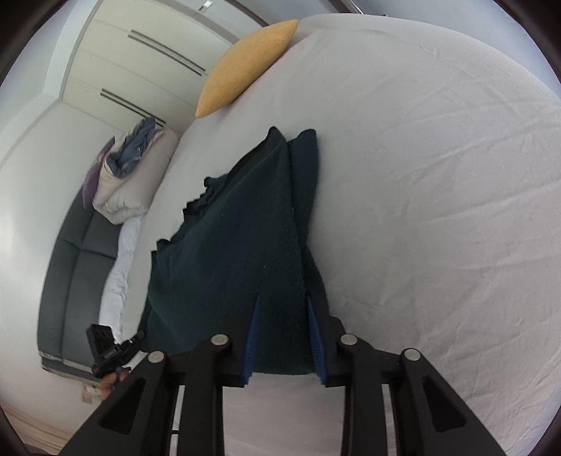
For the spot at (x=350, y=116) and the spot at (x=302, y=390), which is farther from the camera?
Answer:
the spot at (x=350, y=116)
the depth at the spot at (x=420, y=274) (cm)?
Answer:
10.1 centimetres
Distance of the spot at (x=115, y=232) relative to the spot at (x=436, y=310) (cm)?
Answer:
180.7 centimetres
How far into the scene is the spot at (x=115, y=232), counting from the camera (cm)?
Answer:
128.4 centimetres
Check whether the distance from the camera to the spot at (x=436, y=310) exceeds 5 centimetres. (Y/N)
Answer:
Y
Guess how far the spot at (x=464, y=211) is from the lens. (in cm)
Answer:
8.6 centimetres
